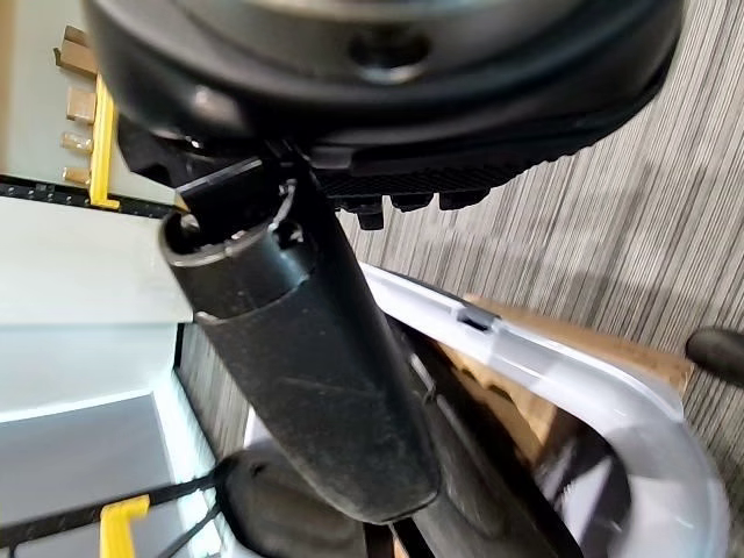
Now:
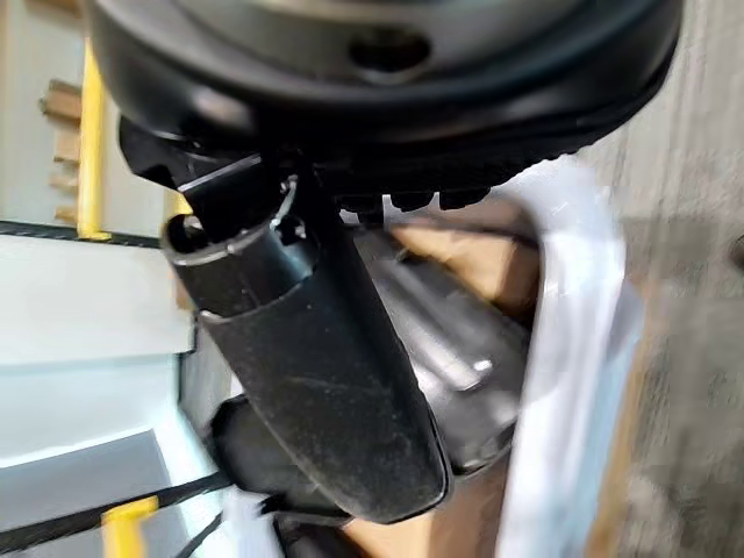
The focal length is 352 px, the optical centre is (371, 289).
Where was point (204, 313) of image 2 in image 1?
on the gripper
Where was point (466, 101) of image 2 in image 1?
on the gripper
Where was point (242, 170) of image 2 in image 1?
on the gripper
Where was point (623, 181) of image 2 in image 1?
[674, 264]
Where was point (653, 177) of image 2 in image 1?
[708, 268]
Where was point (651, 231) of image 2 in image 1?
[695, 325]
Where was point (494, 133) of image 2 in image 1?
on the gripper
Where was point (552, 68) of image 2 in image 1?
on the gripper
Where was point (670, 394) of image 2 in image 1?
hidden
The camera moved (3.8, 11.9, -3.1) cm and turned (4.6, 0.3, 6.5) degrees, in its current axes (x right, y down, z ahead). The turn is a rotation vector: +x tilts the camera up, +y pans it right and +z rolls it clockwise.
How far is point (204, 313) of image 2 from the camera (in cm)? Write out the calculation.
In image 1: it moves with the camera, so can't triangulate
Depth by eye ≈ 6.5 cm
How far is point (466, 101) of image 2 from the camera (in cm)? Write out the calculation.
In image 1: it moves with the camera, so can't triangulate
Depth by eye ≈ 5.1 cm
